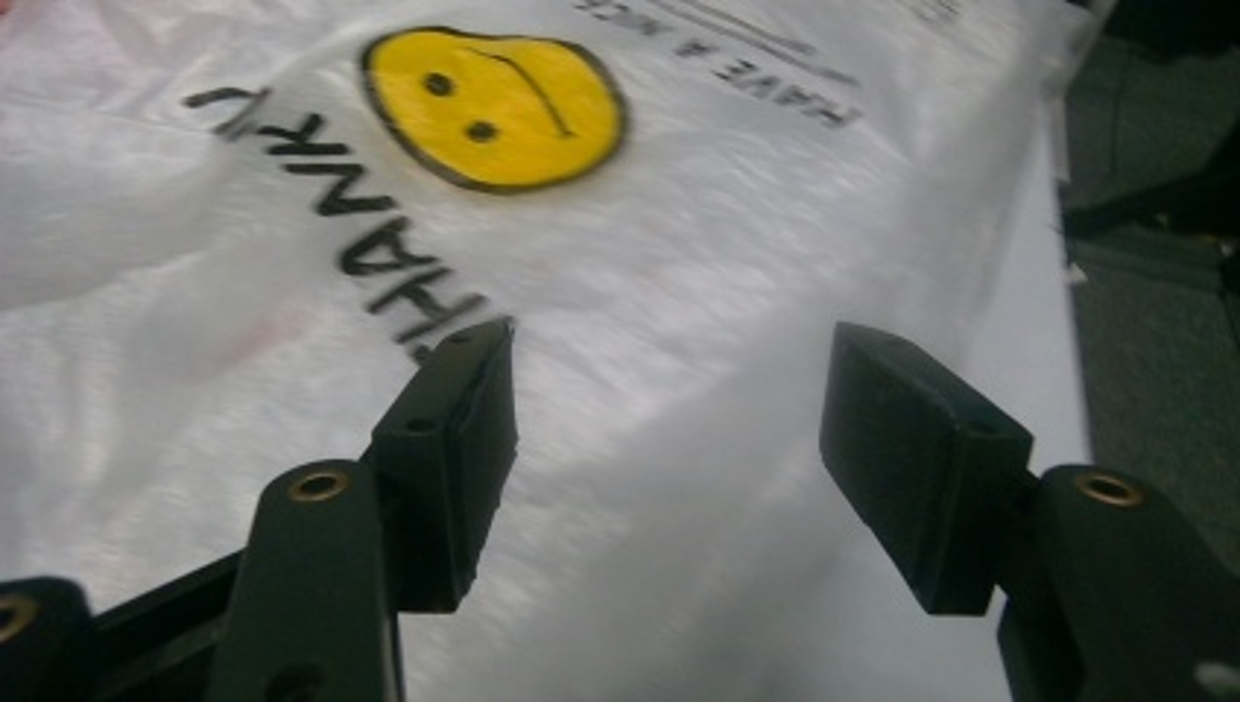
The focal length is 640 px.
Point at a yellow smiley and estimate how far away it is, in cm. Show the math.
Pixel: (492, 106)
Opposite edges: (368, 98), (627, 127)
Span in pixels = sqrt((627 - 368)**2 + (127 - 98)**2) = 261 px
Real span ~ 10.1 cm
Distance = focal length * real span / span in pixels = 640 * 10.1 / 261 = 24.8 cm
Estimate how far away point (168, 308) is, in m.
0.187
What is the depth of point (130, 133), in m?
0.246
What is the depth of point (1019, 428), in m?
0.072
